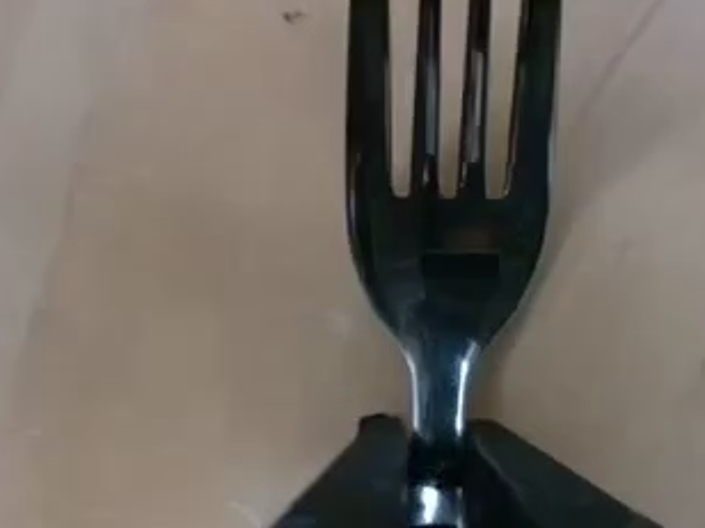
What's the camera depth reading for the pink-handled fork near (438,250)?
A: 86 mm
B: 10 mm
C: 21 mm
D: 42 mm
A
In terms of depth, which comes first from the camera: point (51,106) or point (362,524)?
A: point (51,106)
B: point (362,524)
B
How far is point (632,90) from me, looking through this camera?
A: 49 mm
B: 159 mm
C: 88 mm
C
i need the depth for point (486,83)
A: 85 mm
B: 57 mm
A
Please compute the straight-line distance between the pink-handled fork near (438,250) and point (655,188).
A: 16 mm
B: 9 mm
C: 28 mm
D: 47 mm
C
Looking at this photo, what's the depth of point (232,85)?
A: 22 mm
B: 194 mm
C: 94 mm
D: 46 mm
C
Where along the depth axis is point (628,264), counting from the camera?
A: 50 mm
B: 89 mm
B
